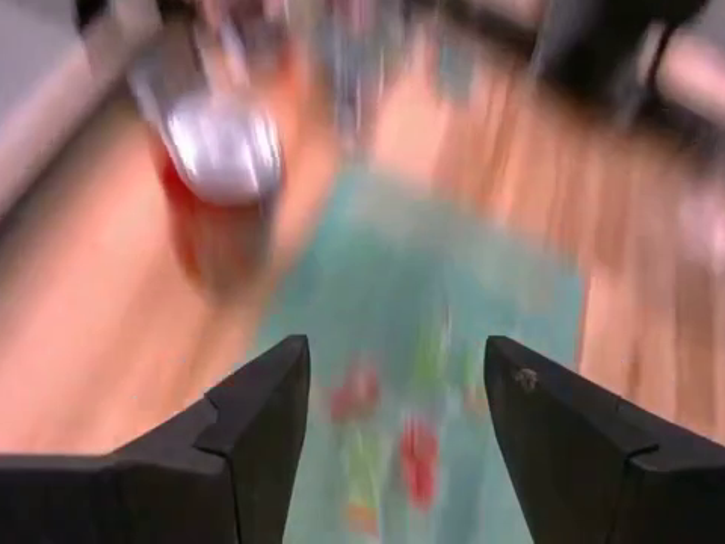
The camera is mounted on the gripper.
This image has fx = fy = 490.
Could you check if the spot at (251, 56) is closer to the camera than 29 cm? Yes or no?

no

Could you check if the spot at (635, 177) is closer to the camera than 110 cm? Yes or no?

yes

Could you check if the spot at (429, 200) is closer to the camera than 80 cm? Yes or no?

yes

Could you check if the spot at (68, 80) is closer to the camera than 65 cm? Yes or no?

yes

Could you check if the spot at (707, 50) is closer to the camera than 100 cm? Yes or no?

yes

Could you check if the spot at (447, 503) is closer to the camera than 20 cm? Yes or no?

no

